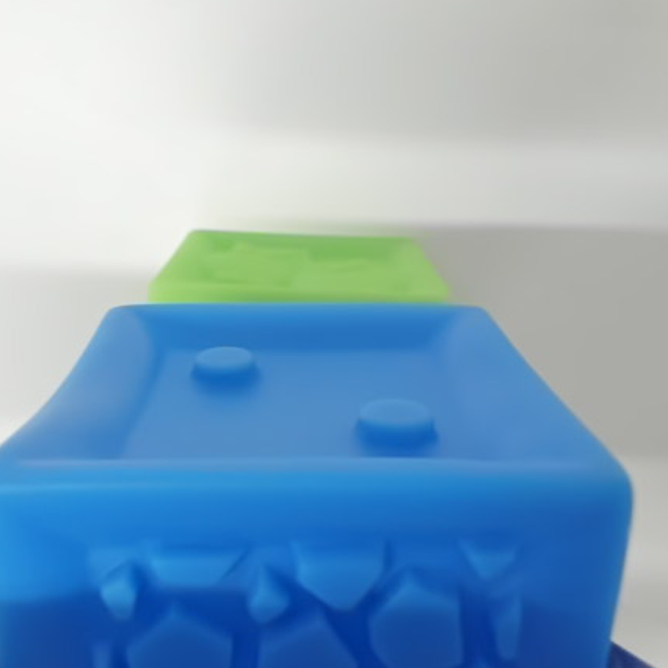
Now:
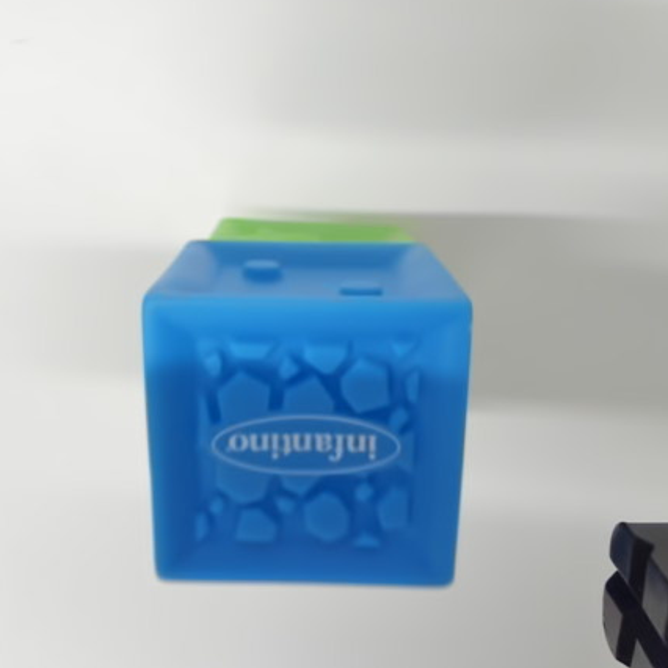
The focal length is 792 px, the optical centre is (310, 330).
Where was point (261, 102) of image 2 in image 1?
[238, 88]
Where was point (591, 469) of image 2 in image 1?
[642, 528]
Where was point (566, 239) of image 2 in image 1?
[616, 253]
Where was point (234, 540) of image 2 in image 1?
out of view
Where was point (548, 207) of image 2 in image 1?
[593, 215]
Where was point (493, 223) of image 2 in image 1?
[525, 235]
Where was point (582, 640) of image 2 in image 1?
out of view
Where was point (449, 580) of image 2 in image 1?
out of view
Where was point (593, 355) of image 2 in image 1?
[646, 393]
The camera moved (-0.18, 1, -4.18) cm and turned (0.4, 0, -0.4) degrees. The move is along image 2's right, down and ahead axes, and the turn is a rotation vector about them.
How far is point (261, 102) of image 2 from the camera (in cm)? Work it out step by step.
Same point in image 1: (238, 88)
Lens distortion: small
Without the rotation = (238, 88) rotated by (-0.4, 0, 0.4) degrees = (240, 94)
Parallax in x = 240 - 261 = -21 px
Pixels from centre = 240 - 310 = -70 px
Depth = (focal length * move right - pixels from centre * move ahead) / parallax = (792 * (-0.18) - (-70) * (-4.18)) / (-21) = (-142.56 - 292.6) / (-21) = -435.16 / (-21) = 20.7 cm
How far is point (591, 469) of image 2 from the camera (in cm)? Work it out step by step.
Same point in image 1: (642, 528)
Lens distortion: small
Without the rotation = (642, 528) rotated by (-0.4, 0, 0.4) degrees = (641, 536)
Parallax in y = 536 - 469 = 67 px
Pixels from centre = 536 - 330 = 206 px
Depth = (focal length * move down - pixels from centre * move ahead) / parallax = (792 * 1 - 206 * (-4.18)) / 67 = (792 - (-861.08)) / 67 = 1653.08 / 67 = 24.7 cm
